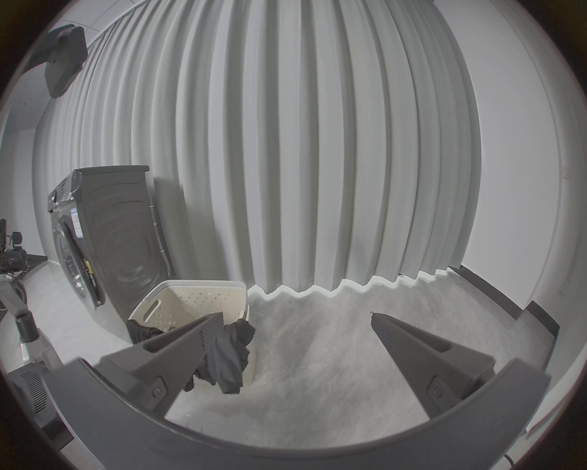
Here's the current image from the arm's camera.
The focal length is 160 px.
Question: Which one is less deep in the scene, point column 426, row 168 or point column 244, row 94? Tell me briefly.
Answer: Point column 244, row 94 is closer to the camera.

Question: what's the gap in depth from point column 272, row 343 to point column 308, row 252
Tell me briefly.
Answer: Point column 308, row 252 is 26.5 cm farther back.

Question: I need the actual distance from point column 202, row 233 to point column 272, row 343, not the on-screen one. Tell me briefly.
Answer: Estimated: 70.8 cm.

